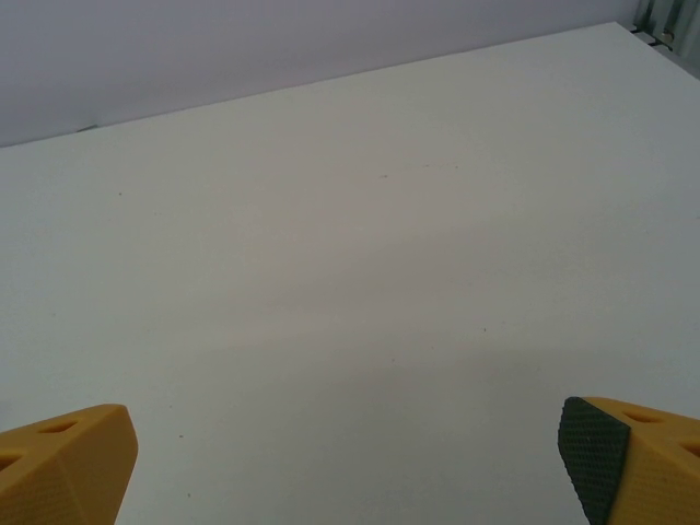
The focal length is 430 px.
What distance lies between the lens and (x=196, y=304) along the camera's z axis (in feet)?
0.721

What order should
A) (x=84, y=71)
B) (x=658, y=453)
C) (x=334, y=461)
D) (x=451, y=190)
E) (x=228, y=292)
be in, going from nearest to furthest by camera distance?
1. (x=658, y=453)
2. (x=334, y=461)
3. (x=228, y=292)
4. (x=451, y=190)
5. (x=84, y=71)

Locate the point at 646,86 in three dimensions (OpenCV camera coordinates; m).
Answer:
(0.206, -0.122, 0.295)

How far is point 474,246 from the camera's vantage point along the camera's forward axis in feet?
0.718

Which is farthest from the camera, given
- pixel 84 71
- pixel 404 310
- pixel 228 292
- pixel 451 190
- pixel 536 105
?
pixel 84 71

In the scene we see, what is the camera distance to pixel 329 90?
1.180 ft

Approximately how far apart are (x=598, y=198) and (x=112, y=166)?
0.335 meters

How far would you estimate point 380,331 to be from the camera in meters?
0.193

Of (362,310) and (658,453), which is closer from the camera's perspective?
(658,453)

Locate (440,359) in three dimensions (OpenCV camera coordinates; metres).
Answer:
(0.037, 0.041, 0.180)

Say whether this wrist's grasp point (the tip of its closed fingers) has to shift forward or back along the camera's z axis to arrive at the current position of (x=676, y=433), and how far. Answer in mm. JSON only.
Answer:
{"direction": "back", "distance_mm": 21}

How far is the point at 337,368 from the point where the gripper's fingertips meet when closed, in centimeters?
9.1

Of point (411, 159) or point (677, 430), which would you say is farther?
point (411, 159)

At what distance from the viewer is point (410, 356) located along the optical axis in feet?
0.600

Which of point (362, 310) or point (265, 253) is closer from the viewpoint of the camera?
point (362, 310)

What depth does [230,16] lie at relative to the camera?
35.6 cm

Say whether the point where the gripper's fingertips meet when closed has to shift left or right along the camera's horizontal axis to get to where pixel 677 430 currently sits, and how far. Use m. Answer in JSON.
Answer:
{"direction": "right", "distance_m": 0.056}

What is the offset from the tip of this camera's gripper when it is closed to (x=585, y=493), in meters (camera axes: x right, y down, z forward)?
(0.047, 0.012, -0.006)

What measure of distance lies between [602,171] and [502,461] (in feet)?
0.586

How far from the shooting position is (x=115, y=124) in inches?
15.79

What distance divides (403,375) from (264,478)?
0.217 ft

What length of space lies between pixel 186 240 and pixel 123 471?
183 millimetres

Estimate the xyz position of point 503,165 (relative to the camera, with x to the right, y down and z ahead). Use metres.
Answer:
(0.092, -0.058, 0.259)

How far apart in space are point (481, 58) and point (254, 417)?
0.336 m

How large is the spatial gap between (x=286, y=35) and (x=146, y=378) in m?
0.306

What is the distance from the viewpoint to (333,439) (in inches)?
6.45

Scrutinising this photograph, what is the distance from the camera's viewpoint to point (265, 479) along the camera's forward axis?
0.517 feet
